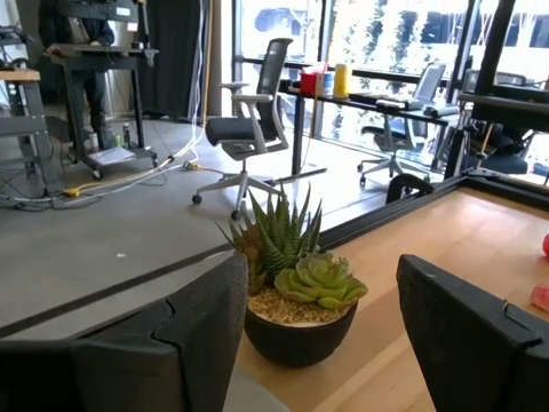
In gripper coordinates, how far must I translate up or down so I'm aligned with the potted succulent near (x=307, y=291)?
down by 10.9 centimetres
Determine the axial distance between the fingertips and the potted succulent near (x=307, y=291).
around 16.3 centimetres
